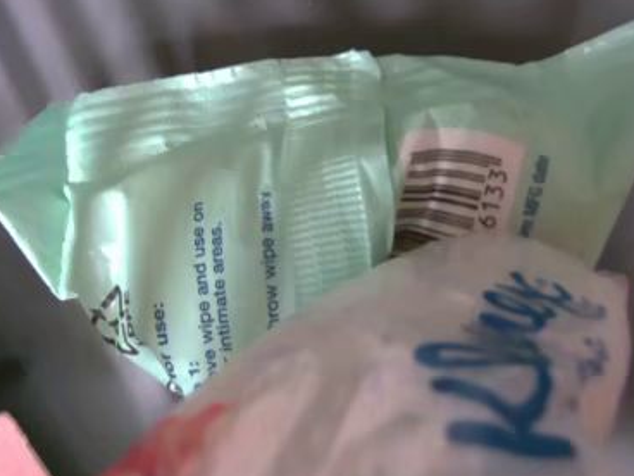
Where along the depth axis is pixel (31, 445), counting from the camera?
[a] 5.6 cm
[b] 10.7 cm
[b] 10.7 cm
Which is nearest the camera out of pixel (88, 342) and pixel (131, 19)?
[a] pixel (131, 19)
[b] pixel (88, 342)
[a] pixel (131, 19)
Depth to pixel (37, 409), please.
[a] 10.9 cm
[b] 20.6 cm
[a] 10.9 cm
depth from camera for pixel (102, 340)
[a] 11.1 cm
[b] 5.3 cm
[a] 11.1 cm
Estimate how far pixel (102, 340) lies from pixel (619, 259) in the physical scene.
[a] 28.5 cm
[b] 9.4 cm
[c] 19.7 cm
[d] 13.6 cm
[b] 9.4 cm
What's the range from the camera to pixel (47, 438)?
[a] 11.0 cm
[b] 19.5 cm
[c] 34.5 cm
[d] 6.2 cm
[a] 11.0 cm
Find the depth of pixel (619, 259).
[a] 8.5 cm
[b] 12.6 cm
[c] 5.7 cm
[a] 8.5 cm
